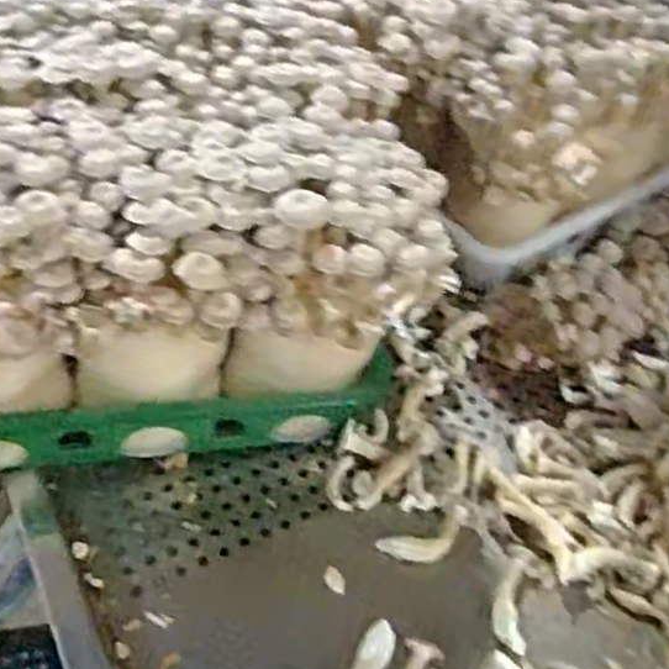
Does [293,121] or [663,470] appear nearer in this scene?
[293,121]

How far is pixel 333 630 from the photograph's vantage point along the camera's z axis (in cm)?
76.1

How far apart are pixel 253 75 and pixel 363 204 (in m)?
0.20

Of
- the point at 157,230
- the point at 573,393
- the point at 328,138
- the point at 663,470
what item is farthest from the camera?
the point at 573,393

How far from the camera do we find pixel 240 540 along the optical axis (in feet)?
2.56

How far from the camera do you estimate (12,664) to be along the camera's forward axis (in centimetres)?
128.0

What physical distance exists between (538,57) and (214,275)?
429mm

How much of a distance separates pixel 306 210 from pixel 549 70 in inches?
13.38

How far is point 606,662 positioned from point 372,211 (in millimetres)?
407

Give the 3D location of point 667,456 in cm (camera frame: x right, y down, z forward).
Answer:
(29.8, 10.5, 80.2)

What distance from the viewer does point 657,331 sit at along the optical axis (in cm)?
98.0

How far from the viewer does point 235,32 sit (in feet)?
2.70

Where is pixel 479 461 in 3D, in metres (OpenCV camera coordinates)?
(0.135, 0.115, 0.831)

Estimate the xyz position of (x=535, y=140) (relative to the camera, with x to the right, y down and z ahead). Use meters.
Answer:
(0.196, -0.195, 0.832)

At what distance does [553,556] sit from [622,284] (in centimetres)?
30.7

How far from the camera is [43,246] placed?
0.58 m

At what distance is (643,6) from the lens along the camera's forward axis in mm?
911

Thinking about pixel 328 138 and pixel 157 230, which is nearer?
pixel 157 230

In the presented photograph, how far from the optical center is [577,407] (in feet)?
2.99

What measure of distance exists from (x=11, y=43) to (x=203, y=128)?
0.21m

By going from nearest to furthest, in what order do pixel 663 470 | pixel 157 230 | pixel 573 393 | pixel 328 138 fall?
pixel 157 230 → pixel 328 138 → pixel 663 470 → pixel 573 393

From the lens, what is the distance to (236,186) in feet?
2.04

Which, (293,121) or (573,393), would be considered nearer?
(293,121)
